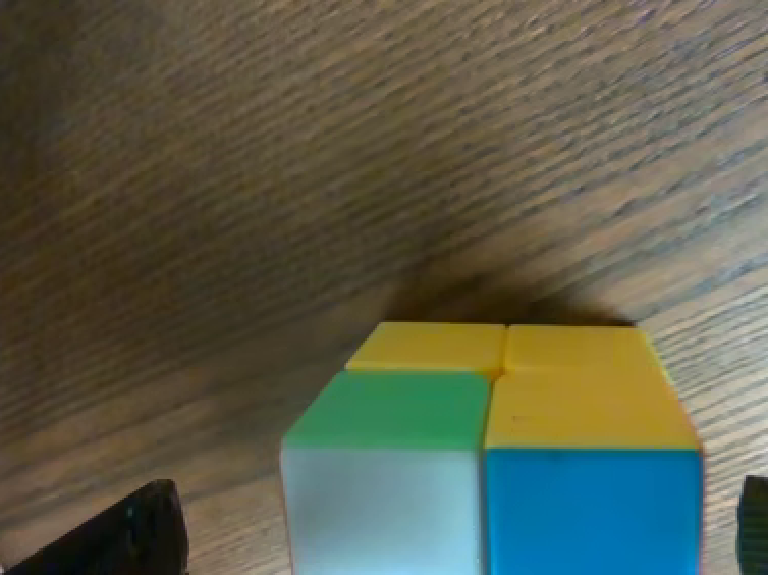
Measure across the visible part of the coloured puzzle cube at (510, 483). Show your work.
Real size ≈ 4.8 cm
Edge pixels: (284, 483), (701, 483)
Size in pixels = 701 − 284 = 417 px
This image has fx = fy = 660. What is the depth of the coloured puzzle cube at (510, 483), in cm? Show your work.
Depth = focal length × real size ÷ size in pixels = 660 × 4.8 ÷ 417 = 7.6 cm
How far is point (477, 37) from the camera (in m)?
0.11
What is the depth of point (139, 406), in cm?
13.8
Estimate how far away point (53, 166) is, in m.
0.13
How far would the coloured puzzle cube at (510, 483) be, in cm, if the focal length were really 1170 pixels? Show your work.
Depth = focal length × real size ÷ size in pixels = 1170 × 4.8 ÷ 417 = 13.5 cm
